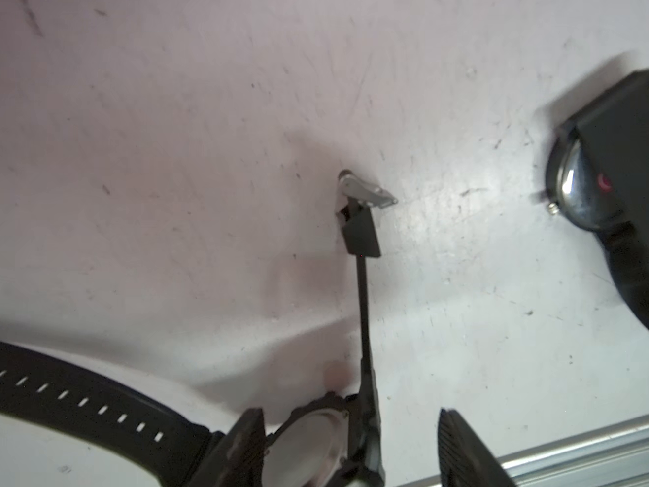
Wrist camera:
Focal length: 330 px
Need depth of the spot at pixel (73, 396) from the camera.
=> 0.12 meters from the camera.
how far behind the spot at pixel (483, 0), depth-wise, is the spot at pixel (269, 447)?
=> It's 0.04 meters farther away.
What's the camera's distance to the spot at pixel (587, 457)?
=> Estimated at 0.16 meters.
Give the depth of the spot at pixel (65, 101) relative to the camera.
=> It's about 0.09 meters away.
Camera-to-spot at pixel (153, 260) range?
=> Estimated at 0.11 meters.
Checking: how far is the spot at pixel (108, 137) from the spot at pixel (269, 447)?
=> Around 0.11 meters.
Estimate the camera's range to the spot at pixel (108, 137).
=> I'd say 0.10 meters.
Let me check the distance from the spot at pixel (483, 0) to the spot at pixel (65, 101).
=> ~0.11 meters
